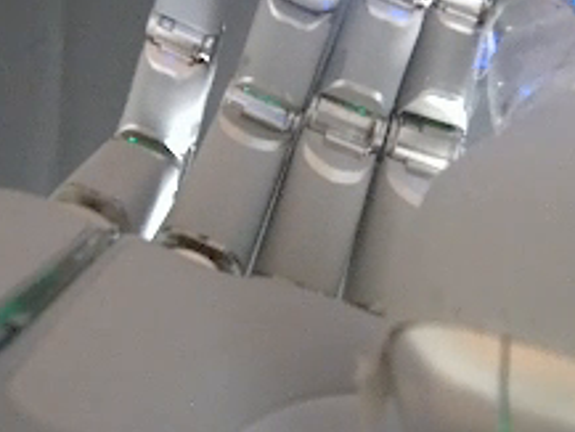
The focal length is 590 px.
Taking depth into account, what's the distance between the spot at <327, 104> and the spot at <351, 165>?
0.012 metres.
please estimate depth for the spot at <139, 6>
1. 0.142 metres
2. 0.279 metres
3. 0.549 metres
3.
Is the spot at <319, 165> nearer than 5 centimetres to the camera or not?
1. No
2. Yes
1.
